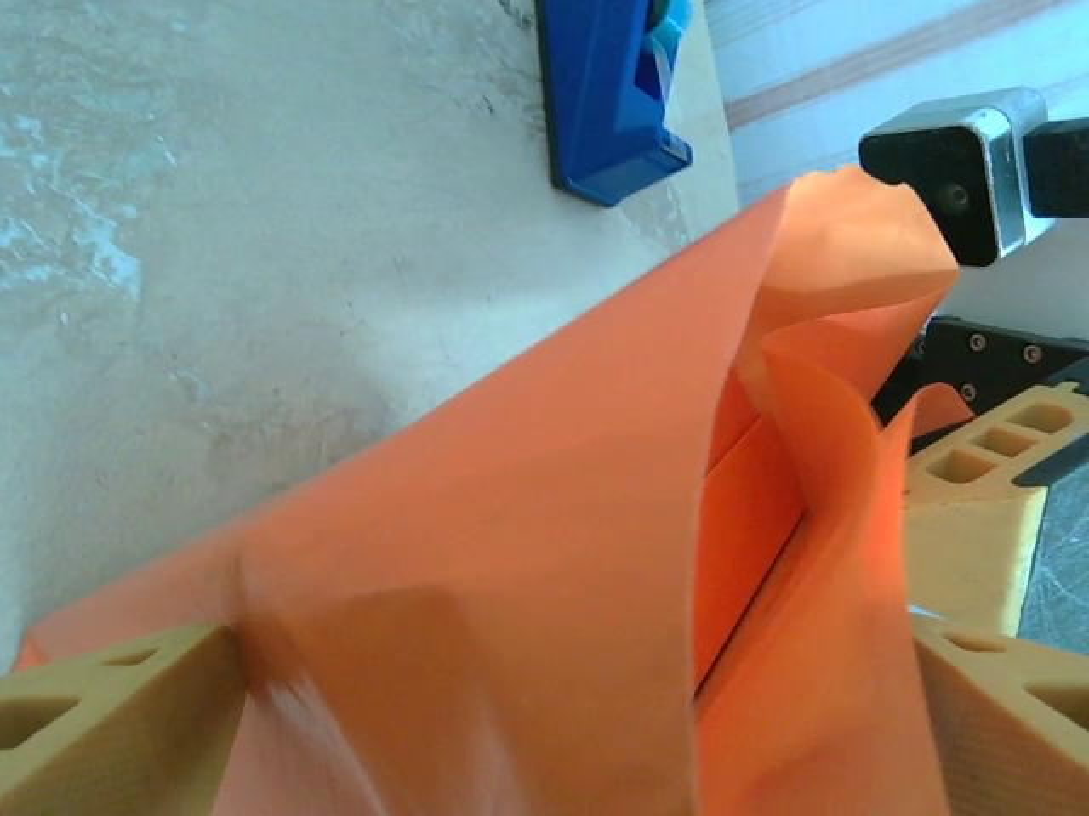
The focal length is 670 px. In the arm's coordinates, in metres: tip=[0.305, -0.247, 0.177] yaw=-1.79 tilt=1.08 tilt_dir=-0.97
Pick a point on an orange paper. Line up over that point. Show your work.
Orange paper: at (473, 638)
Where the gripper would land: (107, 603)
Gap right in the picture ≈ -0.022 m (measured parallel to the ground, though from here the point appears right of the landing spot)
Gap up in the picture ≈ 0.002 m
Picture right, in the arm's axes = (cos(yaw), sin(yaw)) = (cos(-1.79), sin(-1.79)) = (-0.217, -0.976)
Picture up, in the arm's axes = (-sin(yaw), cos(yaw)) = (0.976, -0.217)
Move = gap right · picture right + gap up · picture up = -0.022 · (-0.217, -0.976) + 0.002 · (0.976, -0.217) = (0.007, 0.021) m
Goal = tip + move = (0.305, -0.247) + (0.007, 0.021) = (0.312, -0.226) m
Distance to move = √(0.007² + 0.021²) = 0.022 m
Lined up already (within 0.02 m)? 0.022 ≥ 0.02, so no
